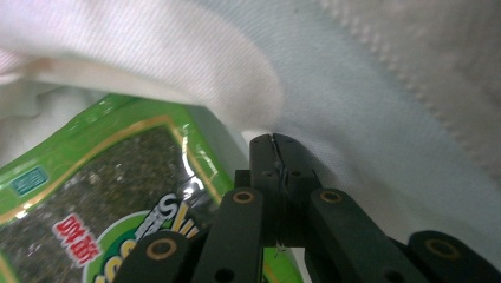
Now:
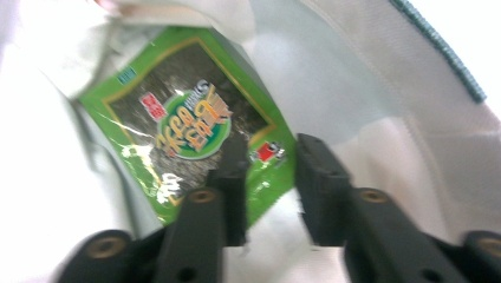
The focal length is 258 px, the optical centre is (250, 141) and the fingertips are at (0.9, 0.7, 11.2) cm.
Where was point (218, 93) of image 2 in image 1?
[191, 218]
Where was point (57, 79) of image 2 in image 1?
out of view
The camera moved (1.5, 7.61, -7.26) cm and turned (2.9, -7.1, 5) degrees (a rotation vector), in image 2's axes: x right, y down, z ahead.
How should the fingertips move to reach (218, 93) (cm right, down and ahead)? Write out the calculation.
Match in image 1: (191, 218)
Lens distortion: small
Corrected for the turn = (191, 218) rotated by (-2.9, 7.1, -5) degrees = (231, 234)
Shift in y = 234 - 93 = 141 px
Pixels from centre = 234 - 141 = 93 px
Depth = (focal length * move down - pixels from centre * move ahead) / shift = (258 * 7.61 - 93 * (-7.26)) / 141 = (1963.38 - (-675.18)) / 141 = 2638.56 / 141 = 18.7 cm
Right of the camera = (x - centre x) * depth / focal length = (218 - 250) * 18.7 / 258 = -2.3 cm
Down from the camera = (y - centre y) * depth / focal length = (93 - 141) * 18.7 / 258 = -3.5 cm
Offset = (right, down, depth) - fingertips = (-2.3, -3.5, 18.7) - (0.9, 0.7, 11.2) = (-3.2, -4.2, 7.5) cm
Between the fingers? no
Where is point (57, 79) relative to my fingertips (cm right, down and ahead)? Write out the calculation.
Match in image 1: out of view, so can't triangulate
Depth by eye ≈ 17.4 cm
Right of the camera ≈ -13.2 cm
Down from the camera ≈ -4.2 cm
Offset = (right, down, depth) - fingertips = (-13.2, -4.2, 17.4) - (0.9, 0.7, 11.2) = (-14.1, -4.9, 6.2) cm
Between the fingers? no
